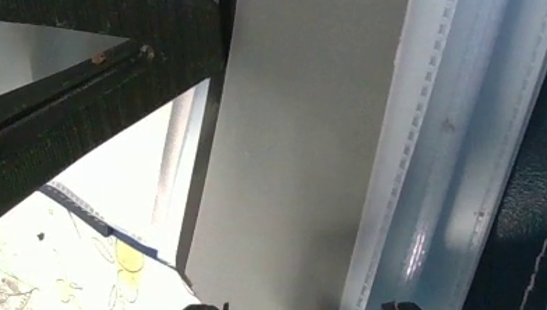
Tell me the distance from the viewpoint to the plastic sleeves at (484,60).
A: 22.5 cm
B: 13.9 cm
C: 36.1 cm
D: 8.7 cm

D

How far is the black card at (200,172) from the plastic sleeves at (484,60)?
A: 2.0 cm
B: 3.7 cm
C: 1.1 cm
D: 6.9 cm

D

Estimate depth: the black card at (200,172).
A: 7.7 cm
B: 23.0 cm
C: 13.3 cm

C

How far from the camera would you say the point at (390,34) is?
A: 8.8 cm
B: 4.3 cm
C: 2.1 cm
D: 18.1 cm

A

Which has the lower depth value, the point at (281,92) or the point at (36,57)?
A: the point at (36,57)
B: the point at (281,92)

B

Which one is deeper in the image, the point at (444,52) or the point at (219,92)?
A: the point at (219,92)
B: the point at (444,52)

A

what depth is the point at (307,50) at
A: 6.0 cm
B: 10.1 cm
C: 17.3 cm
D: 29.4 cm

B

How far does the camera sit from the point at (350,208)?
A: 57.9 cm
B: 32.2 cm
C: 17.9 cm
D: 10.0 cm

D

